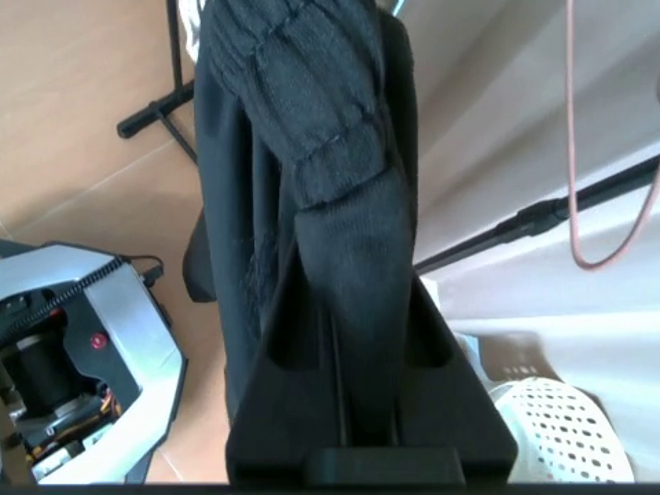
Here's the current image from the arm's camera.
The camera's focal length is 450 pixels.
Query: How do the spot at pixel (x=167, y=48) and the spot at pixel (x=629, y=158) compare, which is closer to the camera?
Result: The spot at pixel (x=629, y=158).
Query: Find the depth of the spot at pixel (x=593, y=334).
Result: 83.4 centimeters.
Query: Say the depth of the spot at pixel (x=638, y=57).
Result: 51.7 centimeters.
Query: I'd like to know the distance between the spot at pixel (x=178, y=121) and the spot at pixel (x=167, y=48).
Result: 23.1 centimeters.
